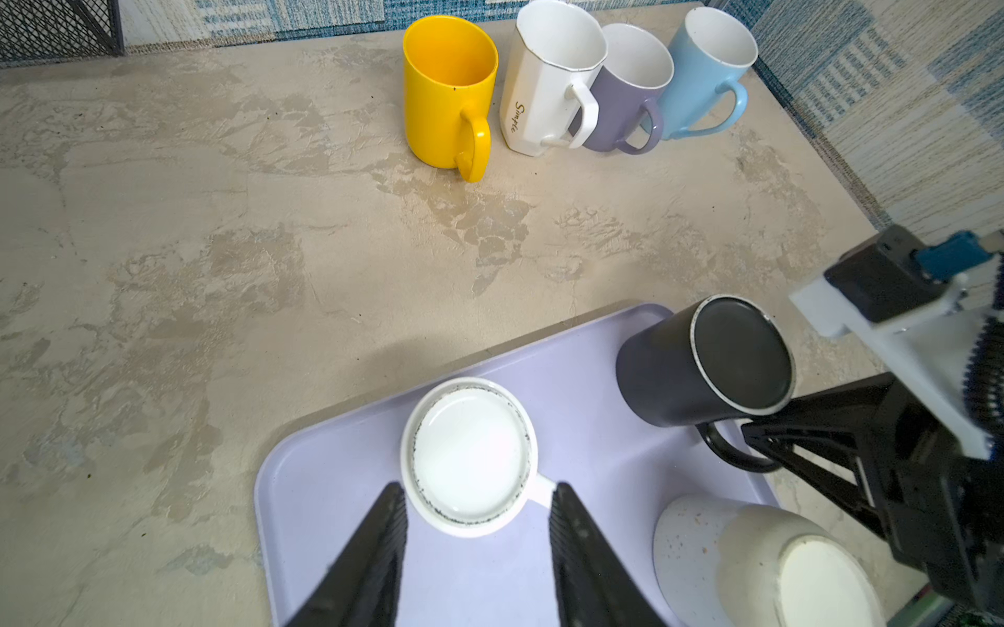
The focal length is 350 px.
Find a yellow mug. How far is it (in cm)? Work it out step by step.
Position in the image: (451, 55)
Opposite edges: (404, 93), (491, 101)
Span in pixels = √((491 − 404)² + (101 − 93)²) = 87 px
Physical span ≈ 7.5 cm
Depth = focal length × physical span / span in pixels = 350 × 7.5 / 87 = 30.2 cm
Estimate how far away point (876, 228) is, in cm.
47.1
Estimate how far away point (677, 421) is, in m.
0.279
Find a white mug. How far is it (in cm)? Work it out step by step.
Position in the image: (559, 42)
Opposite edges: (506, 71), (589, 85)
Span in pixels = √((589 − 506)² + (85 − 71)²) = 84 px
Physical span ≈ 7.6 cm
Depth = focal length × physical span / span in pixels = 350 × 7.6 / 84 = 31.7 cm
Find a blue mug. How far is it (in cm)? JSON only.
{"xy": [695, 94], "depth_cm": 37.5}
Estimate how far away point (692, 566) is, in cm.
23.6
